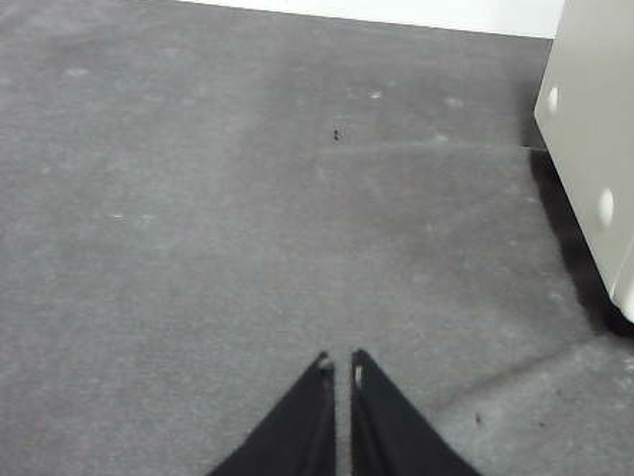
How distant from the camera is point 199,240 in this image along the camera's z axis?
34.6 cm

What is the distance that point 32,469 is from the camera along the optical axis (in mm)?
234

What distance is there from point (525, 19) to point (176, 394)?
1.856 ft

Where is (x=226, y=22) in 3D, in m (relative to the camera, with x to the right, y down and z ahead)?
(-0.089, -0.214, 0.644)

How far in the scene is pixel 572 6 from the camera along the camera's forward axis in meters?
0.37

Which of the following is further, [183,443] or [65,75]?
[65,75]

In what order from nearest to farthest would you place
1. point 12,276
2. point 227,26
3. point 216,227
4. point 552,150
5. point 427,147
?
point 12,276, point 216,227, point 552,150, point 427,147, point 227,26

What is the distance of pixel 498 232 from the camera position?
0.37 meters

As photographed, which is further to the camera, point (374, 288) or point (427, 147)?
point (427, 147)

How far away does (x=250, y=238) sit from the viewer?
1.153 feet

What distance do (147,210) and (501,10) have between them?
18.35 inches

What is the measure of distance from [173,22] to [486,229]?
0.40 metres

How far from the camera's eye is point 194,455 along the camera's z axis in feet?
0.79

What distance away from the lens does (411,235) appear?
1.187 feet

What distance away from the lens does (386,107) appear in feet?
1.65

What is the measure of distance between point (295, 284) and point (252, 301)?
2.4cm

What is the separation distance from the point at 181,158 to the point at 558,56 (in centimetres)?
24.2

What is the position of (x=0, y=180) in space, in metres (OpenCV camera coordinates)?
(-0.180, -0.033, 0.382)

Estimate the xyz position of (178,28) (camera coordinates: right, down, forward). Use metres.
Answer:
(-0.130, -0.199, 0.618)

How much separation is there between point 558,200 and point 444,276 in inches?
4.66

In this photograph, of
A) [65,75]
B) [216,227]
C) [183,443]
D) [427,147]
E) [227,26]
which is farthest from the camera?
[227,26]

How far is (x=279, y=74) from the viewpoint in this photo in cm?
54.3

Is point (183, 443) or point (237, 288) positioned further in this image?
point (237, 288)
